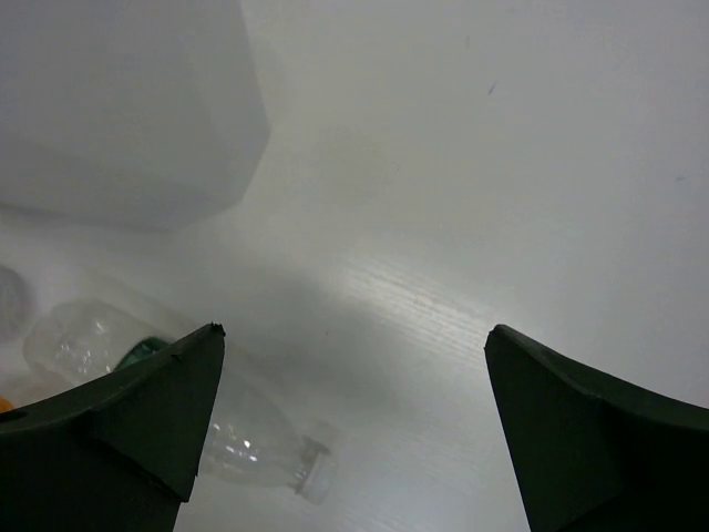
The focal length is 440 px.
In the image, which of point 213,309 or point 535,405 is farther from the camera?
point 213,309

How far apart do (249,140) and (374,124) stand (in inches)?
4.16

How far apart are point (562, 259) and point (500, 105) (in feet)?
0.458

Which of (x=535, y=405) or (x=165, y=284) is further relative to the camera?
(x=165, y=284)

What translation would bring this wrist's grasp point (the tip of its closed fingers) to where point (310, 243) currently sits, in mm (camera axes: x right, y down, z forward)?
(-39, -44, 207)

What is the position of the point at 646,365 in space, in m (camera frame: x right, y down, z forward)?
(0.230, 0.076, 0.349)

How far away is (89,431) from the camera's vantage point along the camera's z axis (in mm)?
76

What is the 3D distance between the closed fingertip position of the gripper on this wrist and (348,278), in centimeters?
20.5

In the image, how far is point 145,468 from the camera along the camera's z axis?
3.74 inches

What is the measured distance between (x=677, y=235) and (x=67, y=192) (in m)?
0.510

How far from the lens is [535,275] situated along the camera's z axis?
35.4 cm

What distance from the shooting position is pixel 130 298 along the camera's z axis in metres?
0.351

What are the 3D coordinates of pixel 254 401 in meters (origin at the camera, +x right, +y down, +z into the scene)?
(-0.085, 0.103, 0.343)

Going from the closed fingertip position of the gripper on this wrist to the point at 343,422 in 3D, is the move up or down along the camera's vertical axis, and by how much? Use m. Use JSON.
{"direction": "down", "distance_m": 0.097}

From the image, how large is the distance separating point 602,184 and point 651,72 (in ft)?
0.366

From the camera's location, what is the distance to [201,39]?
0.372 meters

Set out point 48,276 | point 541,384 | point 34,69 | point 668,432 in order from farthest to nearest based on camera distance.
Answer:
point 48,276, point 34,69, point 541,384, point 668,432

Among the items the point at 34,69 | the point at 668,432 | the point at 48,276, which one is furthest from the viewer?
the point at 48,276

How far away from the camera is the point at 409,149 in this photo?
36.4cm

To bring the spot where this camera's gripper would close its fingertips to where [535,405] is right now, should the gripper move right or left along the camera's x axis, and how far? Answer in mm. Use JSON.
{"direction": "right", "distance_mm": 46}

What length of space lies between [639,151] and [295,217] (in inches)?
11.65

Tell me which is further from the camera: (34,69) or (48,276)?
(48,276)

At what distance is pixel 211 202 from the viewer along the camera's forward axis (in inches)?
14.10

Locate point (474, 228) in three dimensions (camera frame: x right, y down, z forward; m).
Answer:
(0.092, -0.035, 0.358)

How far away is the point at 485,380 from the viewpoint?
34.6cm

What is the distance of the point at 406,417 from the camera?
0.343 metres

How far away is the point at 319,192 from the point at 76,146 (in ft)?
0.678
